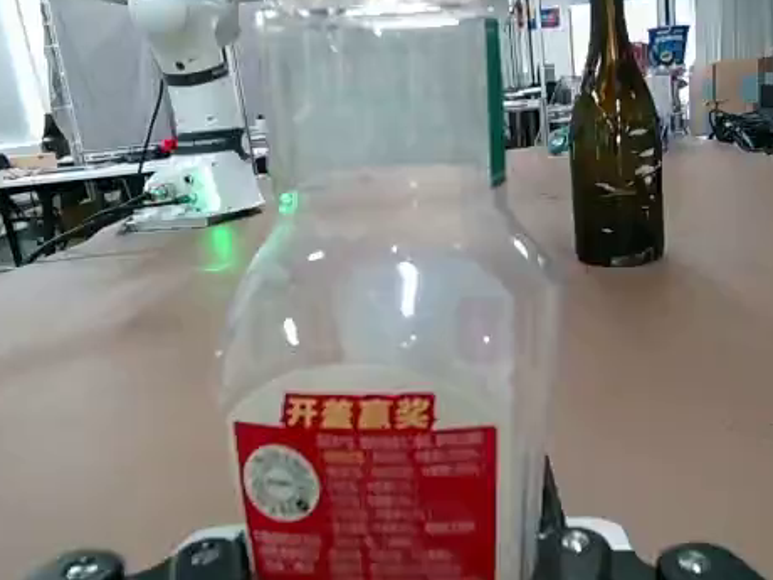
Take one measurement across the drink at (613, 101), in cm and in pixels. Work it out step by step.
Real span ≈ 7.1 cm
Edge pixels: (575, 103), (652, 101)
Span in the image = √((652 − 575)² + (103 − 101)²) = 77 px
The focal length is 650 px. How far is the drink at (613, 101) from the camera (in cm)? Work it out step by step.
Depth = focal length × real span / span in the image = 650 × 7.1 / 77 = 59.9 cm
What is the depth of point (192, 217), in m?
1.055
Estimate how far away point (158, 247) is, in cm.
93.8
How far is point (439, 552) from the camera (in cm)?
10.2
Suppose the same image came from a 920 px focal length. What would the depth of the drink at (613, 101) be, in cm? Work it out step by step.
Depth = focal length × real span / span in the image = 920 × 7.1 / 77 = 84.8 cm
